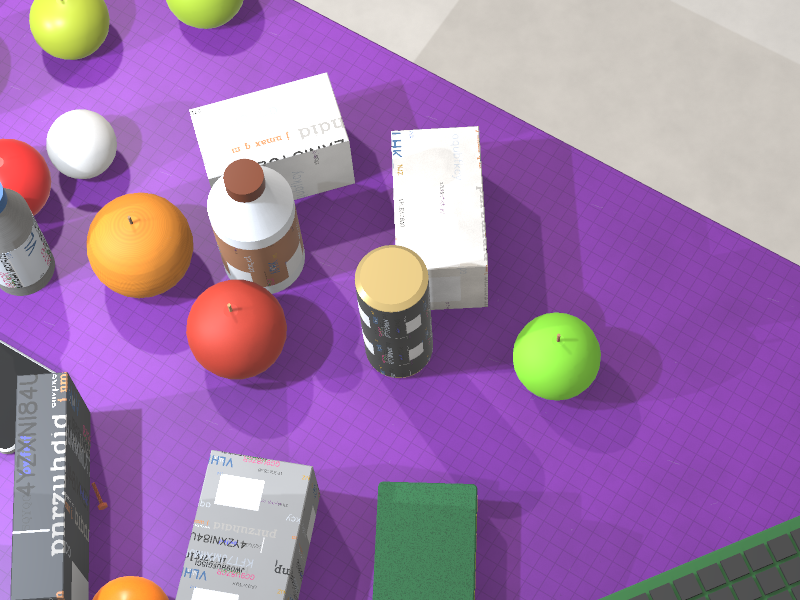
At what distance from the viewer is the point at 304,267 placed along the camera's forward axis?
1428mm

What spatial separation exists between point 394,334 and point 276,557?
18.3cm

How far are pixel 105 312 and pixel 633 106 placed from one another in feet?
3.417

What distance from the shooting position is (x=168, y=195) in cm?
146.0

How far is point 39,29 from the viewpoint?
58.10 inches

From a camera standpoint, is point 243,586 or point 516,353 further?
point 516,353

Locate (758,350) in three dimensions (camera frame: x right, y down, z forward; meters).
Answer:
(0.278, 0.039, 1.381)

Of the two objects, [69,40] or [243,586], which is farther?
[69,40]

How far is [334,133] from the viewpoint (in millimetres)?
1395

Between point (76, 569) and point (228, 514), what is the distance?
0.119 m

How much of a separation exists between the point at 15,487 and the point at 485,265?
0.381 meters

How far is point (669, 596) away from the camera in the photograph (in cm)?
128.7

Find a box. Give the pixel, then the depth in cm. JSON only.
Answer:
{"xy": [443, 211], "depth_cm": 135.8}

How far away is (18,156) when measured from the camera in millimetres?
1411

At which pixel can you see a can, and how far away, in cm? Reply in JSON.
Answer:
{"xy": [395, 310], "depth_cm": 126.5}

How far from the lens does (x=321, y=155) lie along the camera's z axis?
140.1 cm

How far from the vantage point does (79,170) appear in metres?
1.434

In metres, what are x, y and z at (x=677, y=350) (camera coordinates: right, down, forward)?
(0.216, 0.039, 1.384)

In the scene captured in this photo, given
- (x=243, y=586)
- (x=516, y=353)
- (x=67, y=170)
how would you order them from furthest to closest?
(x=67, y=170), (x=516, y=353), (x=243, y=586)
